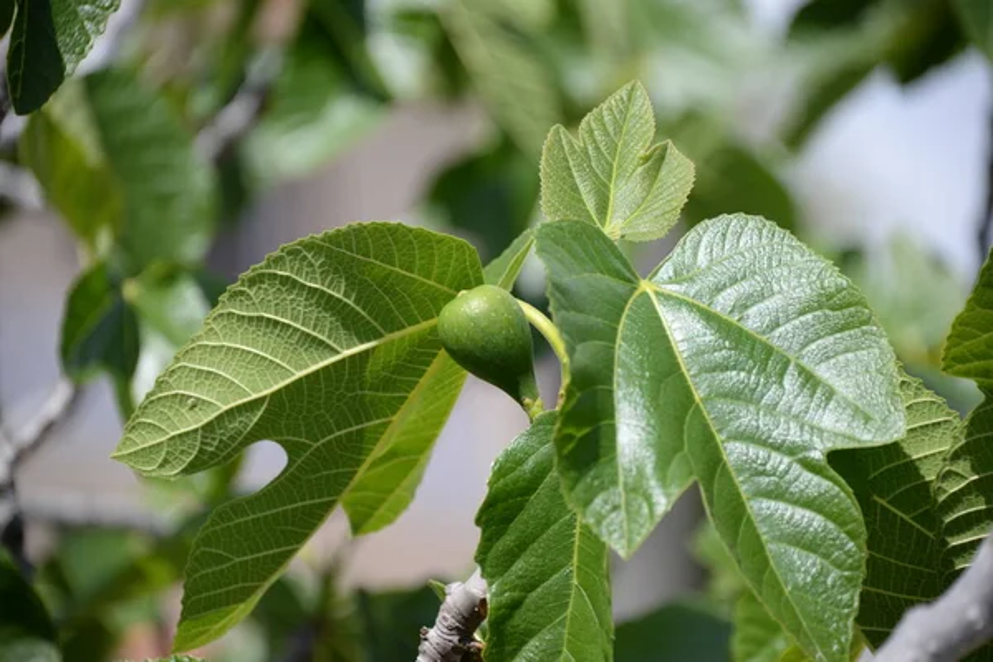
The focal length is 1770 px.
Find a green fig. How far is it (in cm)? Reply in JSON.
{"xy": [492, 340], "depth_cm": 46.9}
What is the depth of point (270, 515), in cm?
51.2
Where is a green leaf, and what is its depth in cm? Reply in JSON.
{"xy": [310, 399], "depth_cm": 50.2}
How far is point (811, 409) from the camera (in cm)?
45.4
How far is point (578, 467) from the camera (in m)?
0.436
